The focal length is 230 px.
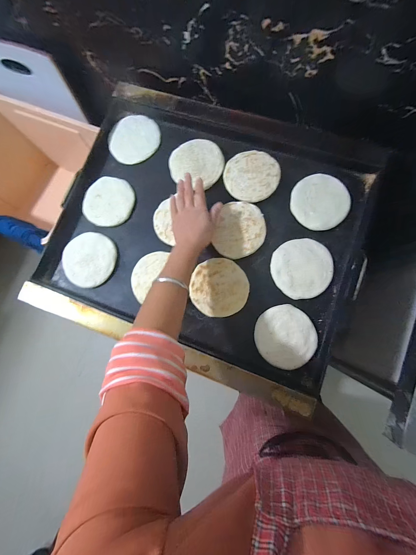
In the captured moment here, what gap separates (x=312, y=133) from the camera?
506 mm

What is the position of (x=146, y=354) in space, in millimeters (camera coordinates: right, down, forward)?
(-72, 91, 269)

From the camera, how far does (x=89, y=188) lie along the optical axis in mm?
565

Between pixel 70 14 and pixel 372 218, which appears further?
pixel 372 218

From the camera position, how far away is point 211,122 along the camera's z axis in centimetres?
55.0

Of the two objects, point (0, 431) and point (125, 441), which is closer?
point (125, 441)

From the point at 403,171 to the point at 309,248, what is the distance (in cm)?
53.0

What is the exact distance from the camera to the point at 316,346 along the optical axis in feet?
1.534

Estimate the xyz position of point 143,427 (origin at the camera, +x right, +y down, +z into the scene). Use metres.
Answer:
(-0.059, 0.138, 0.212)

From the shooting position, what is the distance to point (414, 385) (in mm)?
474

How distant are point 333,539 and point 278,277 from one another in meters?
0.392

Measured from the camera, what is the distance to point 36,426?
5.068 ft

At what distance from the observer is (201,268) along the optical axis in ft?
1.658

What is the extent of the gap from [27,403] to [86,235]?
64.68 inches

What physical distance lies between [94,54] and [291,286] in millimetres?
743

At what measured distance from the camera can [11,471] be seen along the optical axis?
4.695ft

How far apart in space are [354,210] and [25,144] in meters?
1.263

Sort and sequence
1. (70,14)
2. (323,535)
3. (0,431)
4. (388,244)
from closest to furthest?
(323,535), (70,14), (388,244), (0,431)

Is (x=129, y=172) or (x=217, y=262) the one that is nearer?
(x=217, y=262)

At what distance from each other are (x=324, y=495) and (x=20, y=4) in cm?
99.8

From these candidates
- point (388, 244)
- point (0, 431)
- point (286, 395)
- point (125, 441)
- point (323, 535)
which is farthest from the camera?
point (0, 431)

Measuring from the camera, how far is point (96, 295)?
1.767ft

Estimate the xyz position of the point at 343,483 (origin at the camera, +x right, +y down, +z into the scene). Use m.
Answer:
(0.121, 0.183, 0.204)
